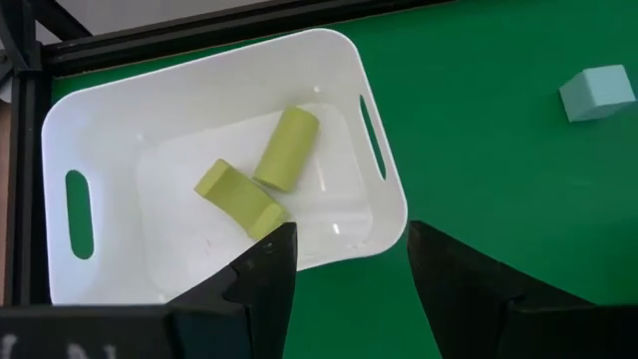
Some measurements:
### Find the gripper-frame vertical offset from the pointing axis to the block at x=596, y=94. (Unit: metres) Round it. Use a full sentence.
The up/down move of the end effector in its own frame that lines it up with the block at x=596, y=94 is 0.04 metres up.

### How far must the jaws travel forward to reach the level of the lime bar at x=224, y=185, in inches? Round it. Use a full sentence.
The approach-axis offset between the TCP and the lime bar at x=224, y=185 is 5 inches.

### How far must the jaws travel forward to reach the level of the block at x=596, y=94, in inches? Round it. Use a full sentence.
The approach-axis offset between the TCP and the block at x=596, y=94 is 6 inches.

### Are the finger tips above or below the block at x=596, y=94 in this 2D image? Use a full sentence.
In the 2D image, the finger tips are below the block at x=596, y=94.

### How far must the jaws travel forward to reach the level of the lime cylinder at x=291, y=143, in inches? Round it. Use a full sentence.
The approach-axis offset between the TCP and the lime cylinder at x=291, y=143 is 6 inches.

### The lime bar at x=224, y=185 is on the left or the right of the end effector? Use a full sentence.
Aligning the TCP with the lime bar at x=224, y=185 requires a shift to the left.

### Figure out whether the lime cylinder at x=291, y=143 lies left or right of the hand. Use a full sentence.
From the hand's current position, the lime cylinder at x=291, y=143 is to the left.

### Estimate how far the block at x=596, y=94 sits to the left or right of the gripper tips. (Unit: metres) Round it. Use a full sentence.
Relative to the jaws, the side-to-side position of the block at x=596, y=94 is 0.19 metres to the right.

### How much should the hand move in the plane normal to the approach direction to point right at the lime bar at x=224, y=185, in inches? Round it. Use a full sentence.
In the gripper frame, pointing the fingers straight at the lime bar at x=224, y=185 calls for a shift of 3 inches to the left and 1 inch down.

